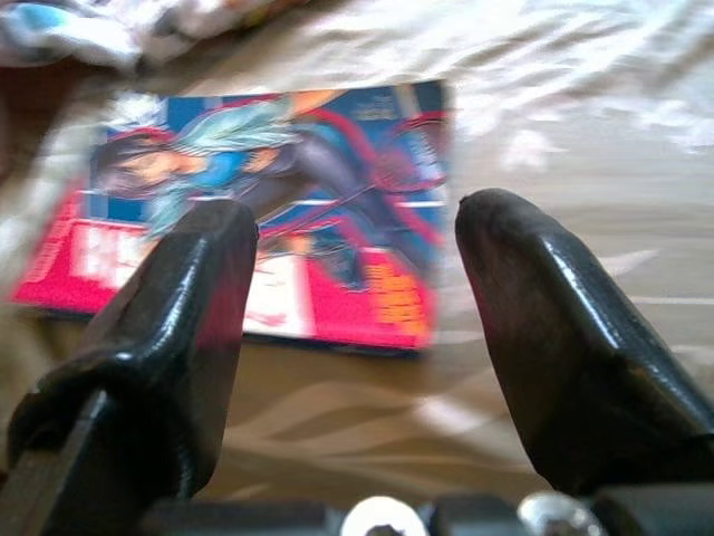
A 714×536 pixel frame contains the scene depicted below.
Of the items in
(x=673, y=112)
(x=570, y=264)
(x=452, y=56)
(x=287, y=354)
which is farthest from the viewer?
(x=452, y=56)

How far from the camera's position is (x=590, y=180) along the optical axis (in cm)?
22.7

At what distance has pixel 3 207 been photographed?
0.26 m

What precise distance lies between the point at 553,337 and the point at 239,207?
0.202ft

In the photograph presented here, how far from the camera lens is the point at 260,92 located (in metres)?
0.30

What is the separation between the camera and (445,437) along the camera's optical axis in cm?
19.1

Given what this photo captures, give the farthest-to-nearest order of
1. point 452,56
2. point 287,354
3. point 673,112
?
point 452,56
point 673,112
point 287,354

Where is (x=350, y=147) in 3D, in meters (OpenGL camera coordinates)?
(-0.001, 0.065, -0.248)

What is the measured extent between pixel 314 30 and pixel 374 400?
271 millimetres

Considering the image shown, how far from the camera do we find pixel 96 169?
0.26 meters

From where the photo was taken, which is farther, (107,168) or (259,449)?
(107,168)

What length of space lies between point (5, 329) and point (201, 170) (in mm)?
131

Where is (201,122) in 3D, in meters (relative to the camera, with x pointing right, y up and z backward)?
(-0.094, 0.088, -0.276)

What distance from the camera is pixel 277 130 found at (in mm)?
265

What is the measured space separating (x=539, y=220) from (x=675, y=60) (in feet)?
0.90

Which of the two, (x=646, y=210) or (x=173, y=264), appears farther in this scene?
(x=646, y=210)

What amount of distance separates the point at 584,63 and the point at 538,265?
270 millimetres

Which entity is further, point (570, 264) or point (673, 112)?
point (673, 112)

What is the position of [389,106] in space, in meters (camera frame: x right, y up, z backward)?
(0.021, 0.091, -0.256)

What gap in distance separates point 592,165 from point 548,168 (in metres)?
0.02

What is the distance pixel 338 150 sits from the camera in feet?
0.82

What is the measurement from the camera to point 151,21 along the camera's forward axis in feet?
0.98

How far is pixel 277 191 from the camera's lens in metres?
0.24
